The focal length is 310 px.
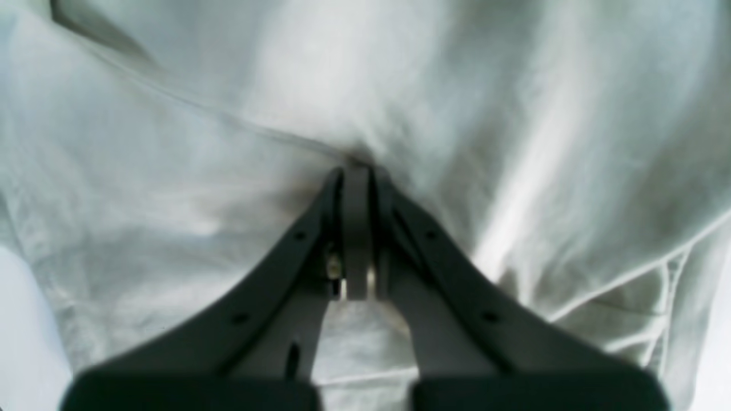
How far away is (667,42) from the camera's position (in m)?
0.098

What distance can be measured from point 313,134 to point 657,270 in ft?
0.458

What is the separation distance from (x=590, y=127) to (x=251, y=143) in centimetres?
11.9

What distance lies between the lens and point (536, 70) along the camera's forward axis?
100 mm

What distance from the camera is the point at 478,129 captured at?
0.347ft

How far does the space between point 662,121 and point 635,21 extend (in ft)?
0.114

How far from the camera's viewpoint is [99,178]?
0.386 ft

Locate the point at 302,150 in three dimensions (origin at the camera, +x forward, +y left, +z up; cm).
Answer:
(11.4, 2.3, 2.0)

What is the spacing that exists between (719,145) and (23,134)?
243mm

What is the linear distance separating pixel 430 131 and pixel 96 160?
12.3 cm

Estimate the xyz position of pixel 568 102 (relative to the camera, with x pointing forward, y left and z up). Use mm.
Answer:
(104, -67, 34)

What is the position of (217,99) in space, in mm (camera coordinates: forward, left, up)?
(112, 54, 38)

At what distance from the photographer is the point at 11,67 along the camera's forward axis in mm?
105

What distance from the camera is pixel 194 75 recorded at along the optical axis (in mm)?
110

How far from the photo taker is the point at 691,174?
0.346 feet

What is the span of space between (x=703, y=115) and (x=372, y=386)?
0.513 ft

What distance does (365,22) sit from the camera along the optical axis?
101mm

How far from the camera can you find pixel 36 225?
0.122 meters
